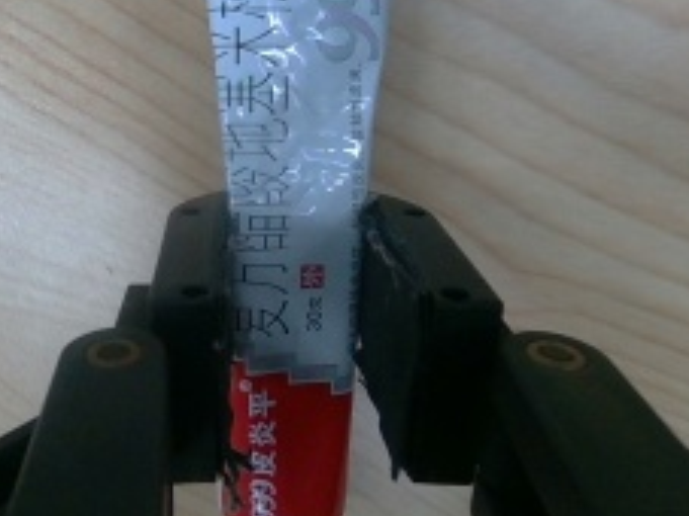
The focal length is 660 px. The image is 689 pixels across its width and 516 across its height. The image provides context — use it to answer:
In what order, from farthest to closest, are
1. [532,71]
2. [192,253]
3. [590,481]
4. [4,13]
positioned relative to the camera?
[532,71]
[4,13]
[192,253]
[590,481]

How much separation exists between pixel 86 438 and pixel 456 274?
0.155ft

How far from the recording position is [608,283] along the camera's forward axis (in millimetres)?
145

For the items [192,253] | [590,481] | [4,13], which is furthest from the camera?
[4,13]

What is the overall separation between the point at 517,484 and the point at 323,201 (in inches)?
1.64

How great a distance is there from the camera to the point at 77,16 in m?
0.11

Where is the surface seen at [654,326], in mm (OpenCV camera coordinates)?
(62, 14, 150)

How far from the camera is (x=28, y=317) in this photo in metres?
0.12

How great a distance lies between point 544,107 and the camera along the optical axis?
133 millimetres

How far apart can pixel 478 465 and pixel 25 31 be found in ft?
0.34

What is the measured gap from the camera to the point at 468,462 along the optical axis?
0.285 ft

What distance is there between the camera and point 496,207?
0.14 meters

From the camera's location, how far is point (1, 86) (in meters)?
0.11

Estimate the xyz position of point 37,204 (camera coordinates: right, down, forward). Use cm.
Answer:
(-5.9, -1.0, 12.0)

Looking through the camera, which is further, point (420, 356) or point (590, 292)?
point (590, 292)

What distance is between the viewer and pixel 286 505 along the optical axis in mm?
107

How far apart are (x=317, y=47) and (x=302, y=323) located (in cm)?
3.9

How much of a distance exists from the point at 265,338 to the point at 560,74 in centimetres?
7.9

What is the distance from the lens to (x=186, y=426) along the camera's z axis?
0.264 feet

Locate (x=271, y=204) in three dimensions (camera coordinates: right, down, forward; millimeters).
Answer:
(-10, -7, 92)

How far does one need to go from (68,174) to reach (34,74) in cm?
2.0

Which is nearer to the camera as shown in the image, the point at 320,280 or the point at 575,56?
the point at 320,280

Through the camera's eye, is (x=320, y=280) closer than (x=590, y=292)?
Yes
